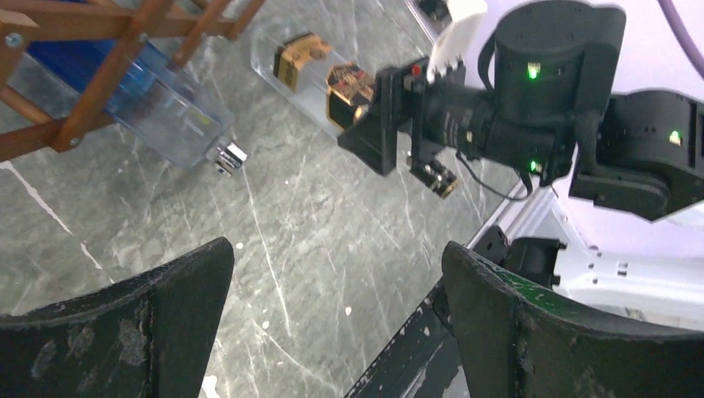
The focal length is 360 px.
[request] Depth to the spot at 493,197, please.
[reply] 63.2 cm
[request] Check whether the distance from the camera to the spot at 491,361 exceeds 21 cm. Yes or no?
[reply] No
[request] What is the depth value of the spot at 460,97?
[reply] 29.6 cm
